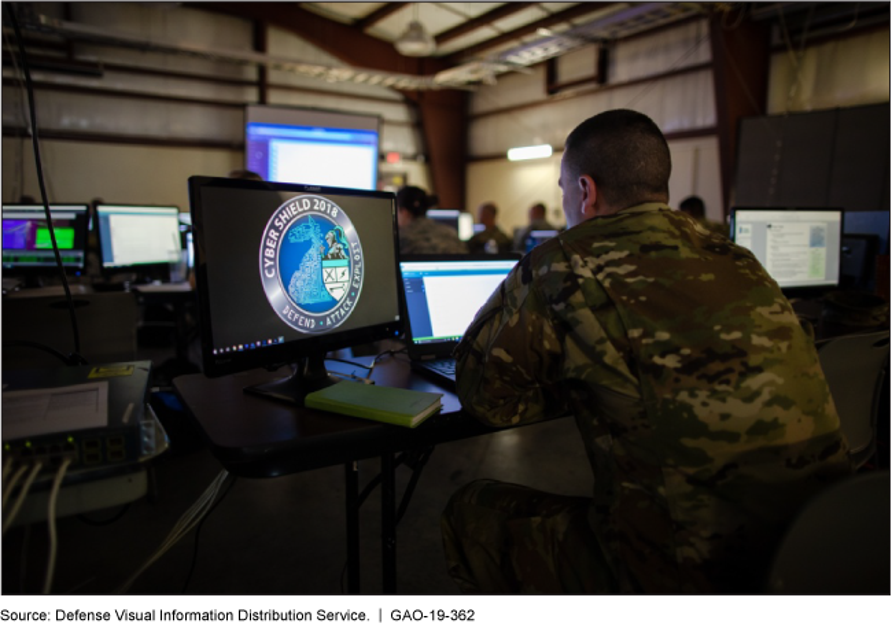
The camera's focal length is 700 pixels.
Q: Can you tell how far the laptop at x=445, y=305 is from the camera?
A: 1.92m
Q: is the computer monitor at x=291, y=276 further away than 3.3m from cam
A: No
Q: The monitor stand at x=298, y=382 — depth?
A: 1.53m
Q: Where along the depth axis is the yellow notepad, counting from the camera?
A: 1.37m
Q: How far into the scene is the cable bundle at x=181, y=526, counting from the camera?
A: 1.43m
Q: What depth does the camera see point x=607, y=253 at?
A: 1.20m
